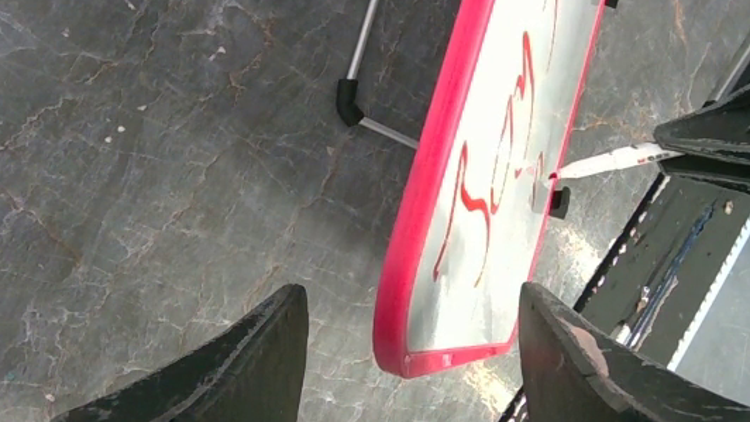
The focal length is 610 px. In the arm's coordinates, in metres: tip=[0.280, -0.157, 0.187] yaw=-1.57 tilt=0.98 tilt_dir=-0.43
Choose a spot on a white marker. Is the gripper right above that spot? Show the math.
White marker: at (639, 154)
Going straight down, the gripper lands at: (410, 297)
Offset right in the picture ≈ 0.166 m
Offset up in the picture ≈ 0.045 m
Picture right, in the arm's axes = (cos(yaw), sin(yaw)) = (cos(-1.57), sin(-1.57)) = (0.001, -1.000)
Picture up, in the arm's axes = (-sin(yaw), cos(yaw)) = (1.000, 0.001)
Move = offset right * picture right + offset up * picture up = 0.166 * (0.001, -1.000) + 0.045 * (1.000, 0.001) = (0.045, -0.166) m
Goal = tip + move = (0.280, -0.157) + (0.045, -0.166) = (0.325, -0.323) m
Length of the move = sqrt(0.045^2 + (-0.166)^2) = 0.172 m
Lined up (within 0.02 m)? 0.172 >= 0.02, so no
